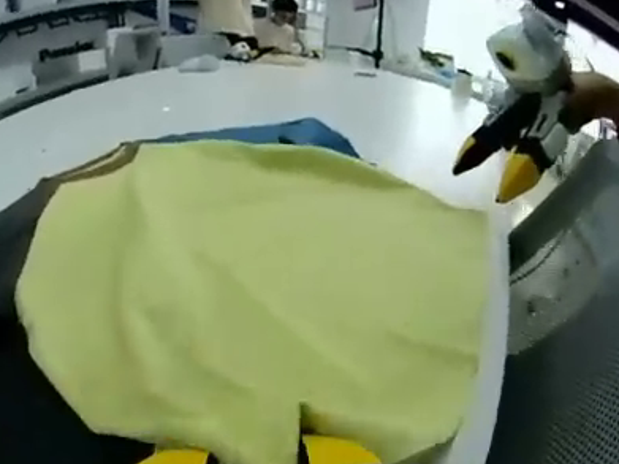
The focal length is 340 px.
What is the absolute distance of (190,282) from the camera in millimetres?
188

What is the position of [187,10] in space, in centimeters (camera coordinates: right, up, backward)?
(-104.6, 230.4, -269.9)

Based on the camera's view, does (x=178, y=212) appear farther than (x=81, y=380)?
Yes

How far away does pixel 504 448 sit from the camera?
137 millimetres

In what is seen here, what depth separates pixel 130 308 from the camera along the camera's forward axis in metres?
0.162

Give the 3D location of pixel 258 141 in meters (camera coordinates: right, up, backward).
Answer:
(-0.060, 0.116, -0.415)

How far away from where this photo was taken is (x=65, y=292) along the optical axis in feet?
0.550

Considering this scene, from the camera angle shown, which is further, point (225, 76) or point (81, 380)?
point (225, 76)

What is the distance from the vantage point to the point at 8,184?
0.295 meters

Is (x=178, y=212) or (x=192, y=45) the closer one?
(x=178, y=212)

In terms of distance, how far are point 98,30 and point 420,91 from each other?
2588 millimetres

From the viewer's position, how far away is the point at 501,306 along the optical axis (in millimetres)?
234

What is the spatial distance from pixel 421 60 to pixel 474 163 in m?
3.763

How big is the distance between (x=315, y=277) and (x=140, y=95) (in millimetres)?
712

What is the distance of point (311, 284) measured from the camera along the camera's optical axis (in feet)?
0.693

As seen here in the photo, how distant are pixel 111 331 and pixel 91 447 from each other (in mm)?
67

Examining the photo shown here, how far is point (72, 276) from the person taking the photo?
0.592 ft

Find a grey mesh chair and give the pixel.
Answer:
(613, 387)

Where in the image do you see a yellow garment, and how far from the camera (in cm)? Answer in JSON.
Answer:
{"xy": [250, 292], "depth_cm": 19.4}
